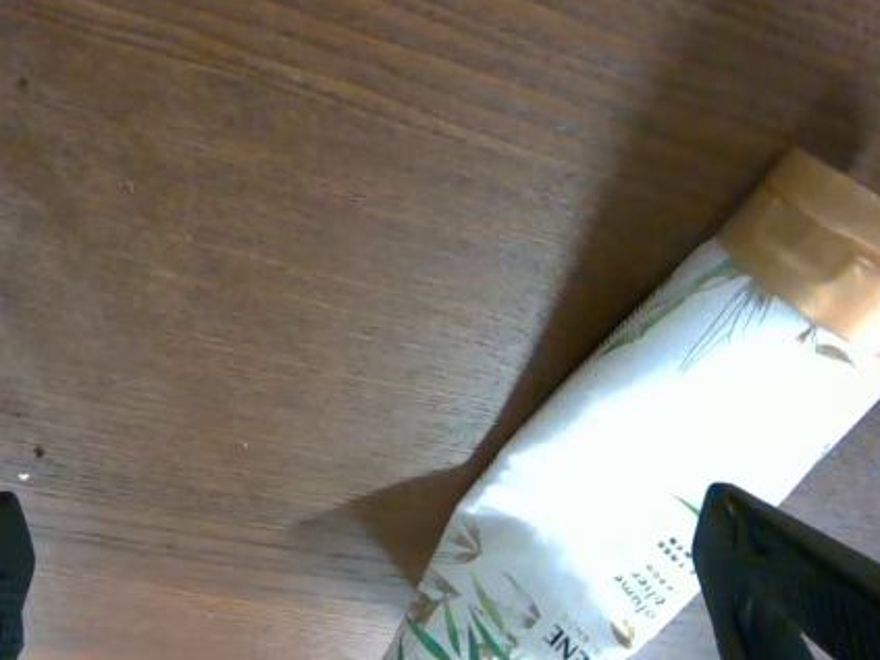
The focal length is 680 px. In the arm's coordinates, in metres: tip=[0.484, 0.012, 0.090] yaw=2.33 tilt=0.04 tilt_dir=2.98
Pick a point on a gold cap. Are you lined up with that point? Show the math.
Gold cap: pixel (872, 273)
Spot straight below the gripper: (353, 265)
Error right in the picture ≈ 0.104 m
Error up in the picture ≈ 0.018 m
Picture right, in the arm's axes = (cos(yaw), sin(yaw)) = (cos(2.33), sin(2.33)) = (-0.688, 0.725)
Picture up, in the arm's axes = (-sin(yaw), cos(yaw)) = (-0.725, -0.688)
Move = error right · picture right + error up · picture up = 0.104 · (-0.688, 0.725) + 0.018 · (-0.725, -0.688) = (-0.085, 0.063) m
Goal = tip + move = (0.484, 0.012) + (-0.085, 0.063) = (0.399, 0.075) m
Length of the move = √((-0.085)² + 0.063²) = 0.106 m
Lined up (within 0.02 m)? 0.106 ≥ 0.02, so no
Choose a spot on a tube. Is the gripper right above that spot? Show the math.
Tube: pixel (720, 392)
Spot straight below the gripper: (353, 265)
Error right in the picture ≈ 0.084 m
Error up in the picture ≈ -0.016 m
Picture right, in the arm's axes = (cos(yaw), sin(yaw)) = (cos(2.33), sin(2.33)) = (-0.688, 0.725)
Picture up, in the arm's axes = (-sin(yaw), cos(yaw)) = (-0.725, -0.688)
Move = error right · picture right + error up · picture up = 0.084 · (-0.688, 0.725) + (-0.016) · (-0.725, -0.688) = (-0.046, 0.072) m
Goal = tip + move = (0.484, 0.012) + (-0.046, 0.072) = (0.438, 0.084) m
Length of the move = √((-0.046)² + 0.072²) = 0.085 m
Lined up (within 0.02 m)? 0.085 ≥ 0.02, so no
